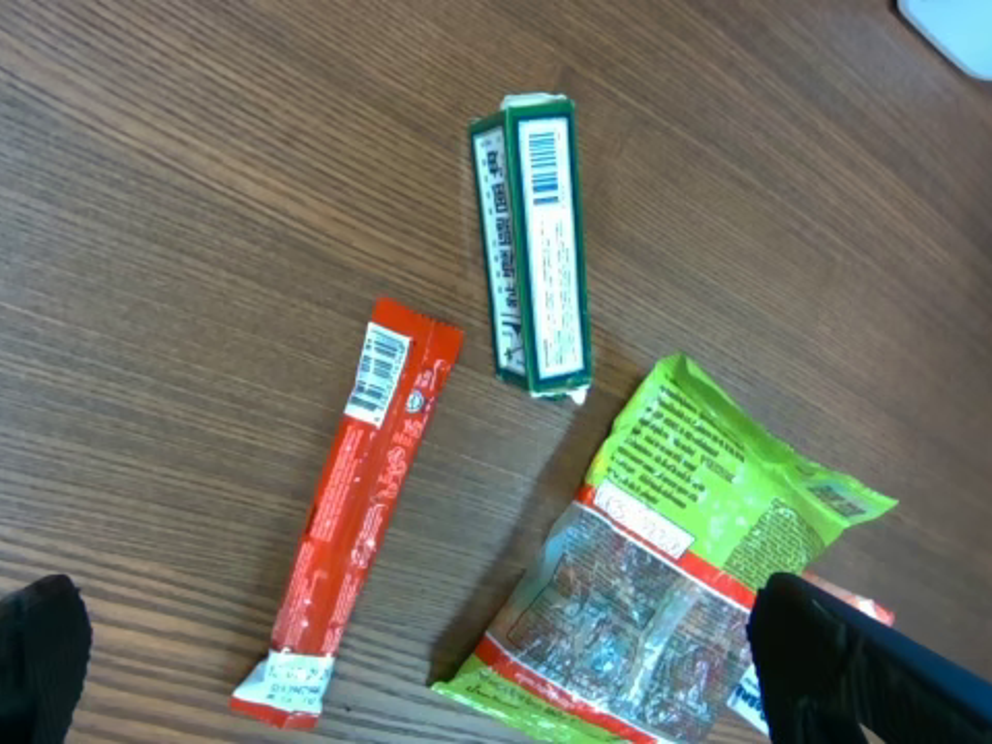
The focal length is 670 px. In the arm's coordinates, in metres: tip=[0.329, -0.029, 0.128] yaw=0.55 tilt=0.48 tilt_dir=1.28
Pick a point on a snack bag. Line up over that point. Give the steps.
Snack bag: at (410, 348)
Going straight down, the gripper lands at: (269, 415)
Gap right in the picture ≈ 0.049 m
Gap up in the picture ≈ 0.022 m
Picture right, in the arm's axes = (cos(yaw), sin(yaw)) = (cos(0.55), sin(0.55)) = (0.853, 0.523)
Picture up, in the arm's axes = (-sin(yaw), cos(yaw)) = (-0.523, 0.853)
Move = gap right * picture right + gap up * picture up = 0.049 * (0.853, 0.523) + 0.022 * (-0.523, 0.853) = (0.030, 0.044) m
New position = tip + move = (0.329, -0.029) + (0.030, 0.044) = (0.359, 0.015) m
Distance to move = sqrt(0.030^2 + 0.044^2) = 0.053 m
Lined up before moving (within 0.02 m)? 0.053 >= 0.02, so no
